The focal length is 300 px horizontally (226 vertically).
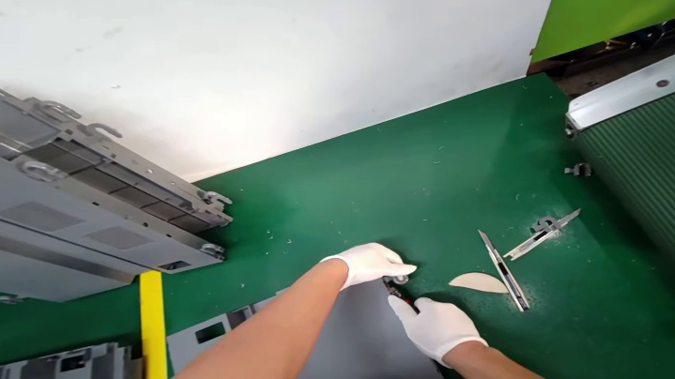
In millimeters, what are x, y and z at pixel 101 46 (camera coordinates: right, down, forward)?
(-261, -215, 435)

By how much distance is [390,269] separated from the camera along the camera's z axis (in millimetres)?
427

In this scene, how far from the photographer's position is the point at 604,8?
0.55m

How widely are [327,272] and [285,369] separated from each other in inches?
5.28

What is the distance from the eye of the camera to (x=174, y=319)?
2.082ft

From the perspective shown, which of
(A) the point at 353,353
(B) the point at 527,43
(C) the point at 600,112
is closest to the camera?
(C) the point at 600,112

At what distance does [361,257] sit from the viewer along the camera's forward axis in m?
0.40

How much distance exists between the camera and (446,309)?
1.230ft

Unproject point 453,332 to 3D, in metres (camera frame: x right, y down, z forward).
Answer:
(0.147, 0.242, 0.337)

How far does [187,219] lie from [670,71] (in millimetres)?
836

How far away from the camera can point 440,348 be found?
0.33 meters

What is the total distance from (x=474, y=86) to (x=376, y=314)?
1.942ft

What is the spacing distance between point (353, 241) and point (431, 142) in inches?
11.76

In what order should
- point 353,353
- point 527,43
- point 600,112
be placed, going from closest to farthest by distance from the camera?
1. point 600,112
2. point 353,353
3. point 527,43

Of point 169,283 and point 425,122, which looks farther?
point 169,283

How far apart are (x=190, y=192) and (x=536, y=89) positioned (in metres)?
0.72

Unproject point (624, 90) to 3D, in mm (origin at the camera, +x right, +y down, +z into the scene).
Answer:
(382, -178, 346)

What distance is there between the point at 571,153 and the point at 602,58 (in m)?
1.08

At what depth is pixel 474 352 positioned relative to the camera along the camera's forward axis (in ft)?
1.01

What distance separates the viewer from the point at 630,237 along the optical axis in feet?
1.24

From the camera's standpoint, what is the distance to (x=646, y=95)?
33.5 cm

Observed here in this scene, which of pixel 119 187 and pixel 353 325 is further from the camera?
pixel 119 187
